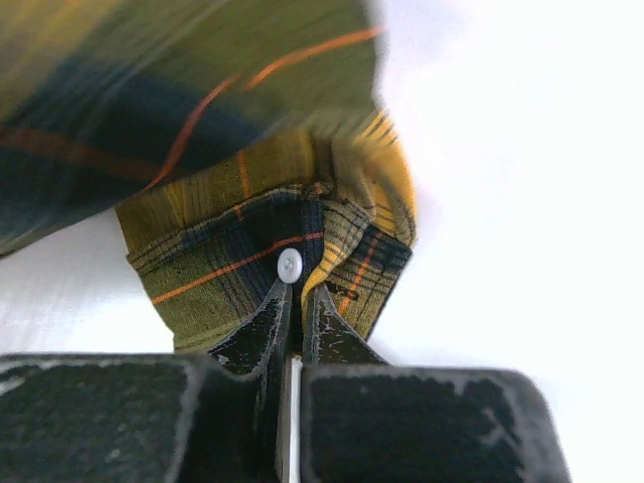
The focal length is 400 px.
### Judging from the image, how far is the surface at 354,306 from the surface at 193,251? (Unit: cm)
6.5

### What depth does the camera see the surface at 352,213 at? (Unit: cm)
14.6

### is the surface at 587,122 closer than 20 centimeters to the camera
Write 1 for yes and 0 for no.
1

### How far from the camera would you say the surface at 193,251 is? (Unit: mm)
152

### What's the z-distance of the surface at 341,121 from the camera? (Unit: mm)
148

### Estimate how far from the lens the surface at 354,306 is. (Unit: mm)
148

